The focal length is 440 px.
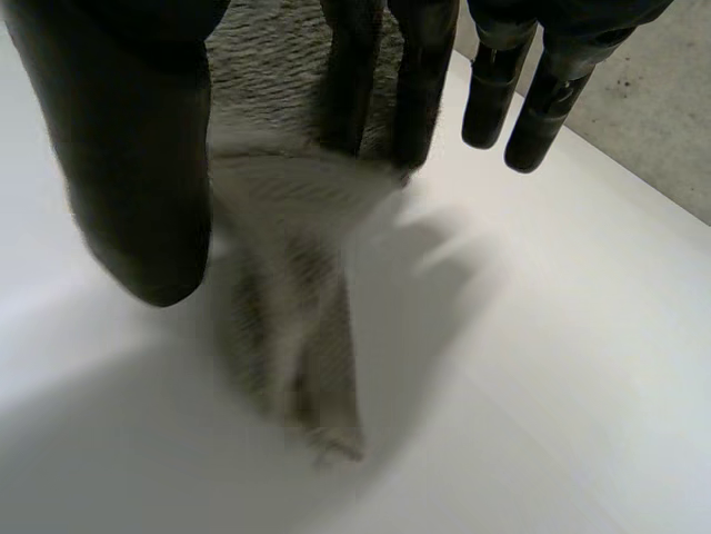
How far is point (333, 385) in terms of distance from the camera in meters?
0.23

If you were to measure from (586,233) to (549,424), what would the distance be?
0.22 meters

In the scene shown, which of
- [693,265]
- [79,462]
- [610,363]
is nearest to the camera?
[79,462]

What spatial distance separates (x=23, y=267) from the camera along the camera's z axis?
0.22 m

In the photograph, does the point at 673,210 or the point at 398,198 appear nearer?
the point at 398,198

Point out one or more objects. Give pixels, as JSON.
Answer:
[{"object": "towel", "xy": [301, 200]}]

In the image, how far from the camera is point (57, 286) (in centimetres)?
21.8

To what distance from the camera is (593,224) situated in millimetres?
427

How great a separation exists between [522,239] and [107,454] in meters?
0.33

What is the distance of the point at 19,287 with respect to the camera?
21.3 centimetres

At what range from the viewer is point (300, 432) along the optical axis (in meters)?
0.21

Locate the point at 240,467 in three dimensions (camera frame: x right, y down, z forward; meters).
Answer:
(-0.050, 0.092, 0.196)

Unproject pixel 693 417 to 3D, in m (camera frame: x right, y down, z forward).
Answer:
(0.243, 0.109, 0.308)

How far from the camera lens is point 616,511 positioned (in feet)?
0.80

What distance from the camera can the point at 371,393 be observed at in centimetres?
23.9

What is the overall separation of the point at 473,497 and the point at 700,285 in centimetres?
35.3

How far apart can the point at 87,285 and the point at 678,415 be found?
386 millimetres

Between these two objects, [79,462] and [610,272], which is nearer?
[79,462]
